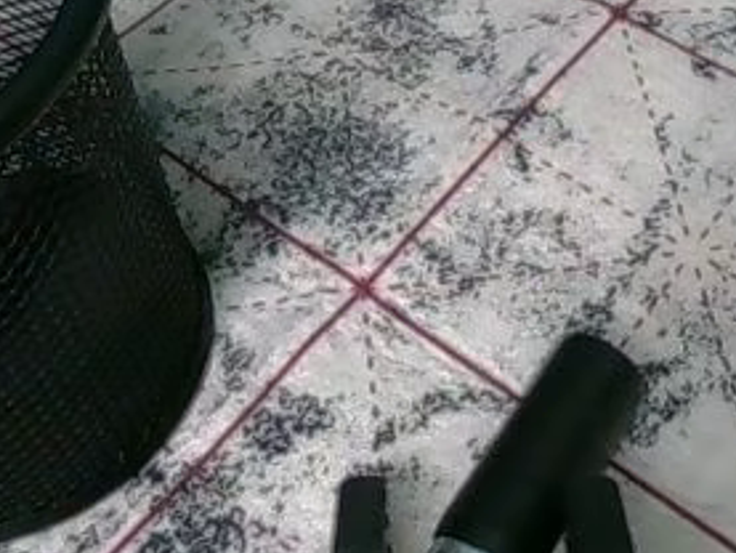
* **the marker @ 503,498 camera distance:** 17.4cm
* **the spot at 453,328 z distance from camera:** 21.6cm
* **nearer of the spot at 155,41 and the spot at 474,312:** The spot at 474,312
* **farther target (the spot at 556,386, the spot at 86,27):** The spot at 556,386
* **distant one of the spot at 6,86, the spot at 309,17:** The spot at 309,17
